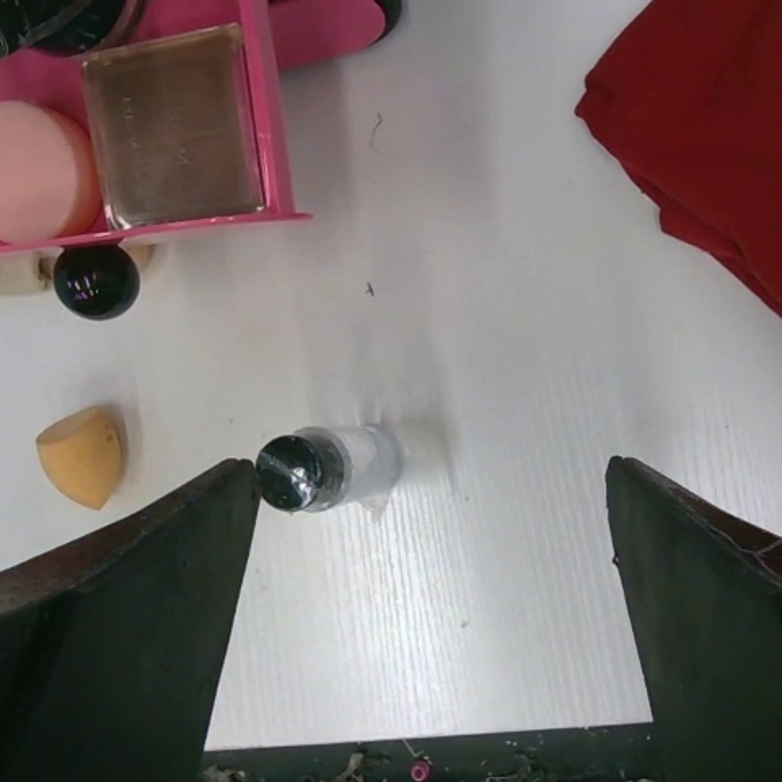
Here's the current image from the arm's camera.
Query: Horizontally in the camera view, the space between the bottle at (333, 465) and the black knob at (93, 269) lies on which side of the black knob, left or right?
Result: right
Query: If this photo were rotated a quarter turn clockwise, which part would the black knob end up in, top or bottom?
Result: top
